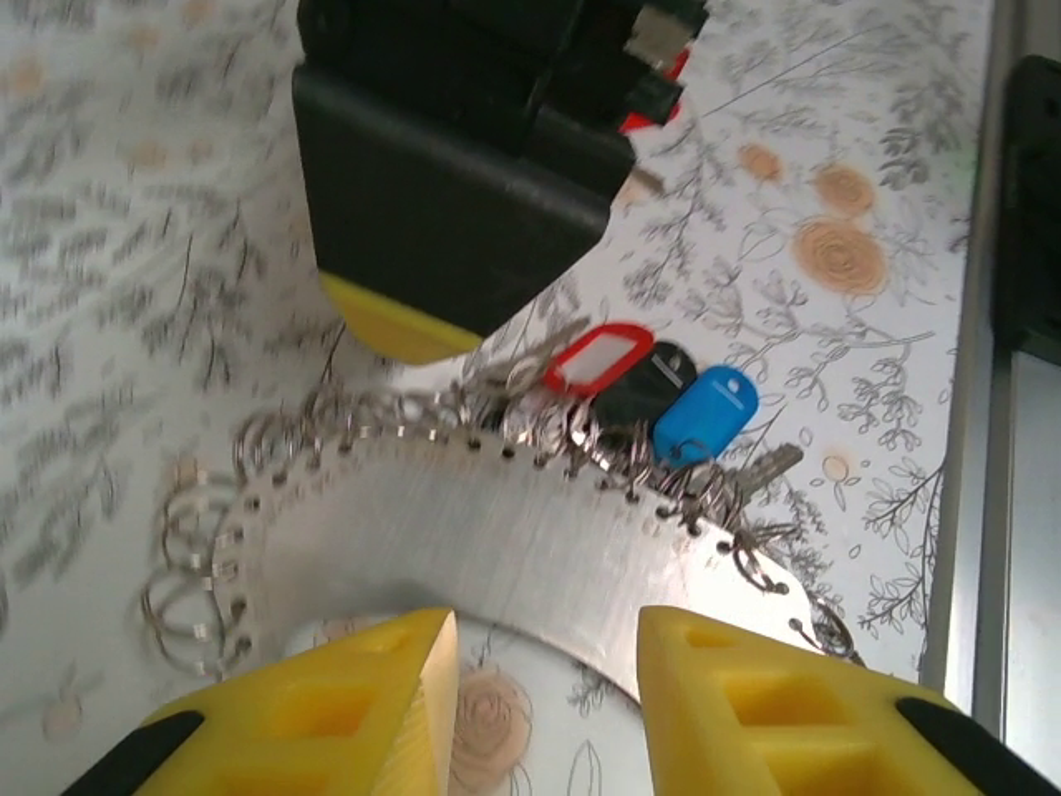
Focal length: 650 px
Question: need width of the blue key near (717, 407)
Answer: Something like 2.1 cm.

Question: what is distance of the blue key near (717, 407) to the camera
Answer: Close to 20.4 cm.

